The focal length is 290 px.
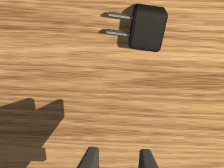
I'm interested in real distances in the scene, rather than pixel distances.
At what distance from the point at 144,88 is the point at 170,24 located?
58 millimetres

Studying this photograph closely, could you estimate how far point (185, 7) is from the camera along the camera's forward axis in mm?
215

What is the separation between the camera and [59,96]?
254 mm

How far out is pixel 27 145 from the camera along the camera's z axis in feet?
0.92

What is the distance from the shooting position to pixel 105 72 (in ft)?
0.79

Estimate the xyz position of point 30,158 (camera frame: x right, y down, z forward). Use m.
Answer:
(-0.081, 0.074, 0.290)

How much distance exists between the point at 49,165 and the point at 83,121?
0.07 meters

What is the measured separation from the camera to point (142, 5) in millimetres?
207

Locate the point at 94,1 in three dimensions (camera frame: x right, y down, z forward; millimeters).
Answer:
(-13, -61, 215)

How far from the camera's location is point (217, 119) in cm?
26.0

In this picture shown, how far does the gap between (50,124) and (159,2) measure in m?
0.14

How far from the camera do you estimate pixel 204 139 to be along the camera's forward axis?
0.27 metres

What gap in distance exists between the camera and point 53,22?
0.22 m
